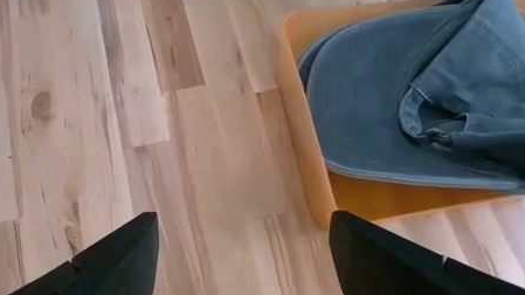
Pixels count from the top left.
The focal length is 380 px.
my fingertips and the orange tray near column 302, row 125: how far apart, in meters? 0.220 m
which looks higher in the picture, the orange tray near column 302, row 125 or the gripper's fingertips the orange tray near column 302, row 125
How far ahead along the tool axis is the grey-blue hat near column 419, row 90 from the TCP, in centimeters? 22.4 cm
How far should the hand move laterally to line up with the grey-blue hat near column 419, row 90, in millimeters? right by 160 mm
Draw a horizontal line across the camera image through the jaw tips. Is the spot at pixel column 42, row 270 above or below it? below
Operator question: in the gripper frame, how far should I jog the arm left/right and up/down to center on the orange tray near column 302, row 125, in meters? right by 0.060 m, then down by 0.028 m
